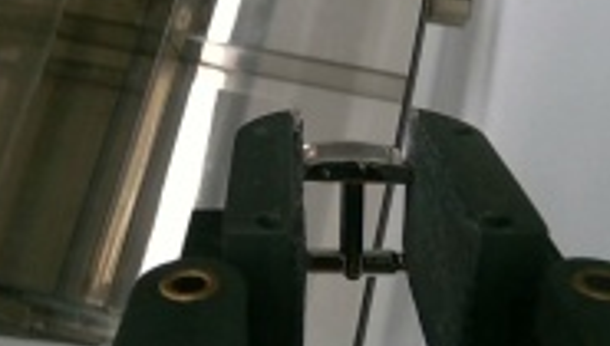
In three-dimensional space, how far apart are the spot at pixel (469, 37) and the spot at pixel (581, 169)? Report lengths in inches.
2.1 inches
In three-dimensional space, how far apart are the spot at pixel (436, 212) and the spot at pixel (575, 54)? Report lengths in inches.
6.0 inches
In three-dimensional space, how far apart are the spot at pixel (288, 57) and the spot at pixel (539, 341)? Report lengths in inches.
6.8 inches
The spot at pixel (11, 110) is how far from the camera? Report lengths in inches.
6.1 inches
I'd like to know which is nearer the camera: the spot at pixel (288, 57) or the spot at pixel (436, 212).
the spot at pixel (436, 212)
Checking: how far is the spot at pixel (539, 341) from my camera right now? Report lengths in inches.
3.0 inches
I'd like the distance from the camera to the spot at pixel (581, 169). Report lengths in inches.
8.4 inches
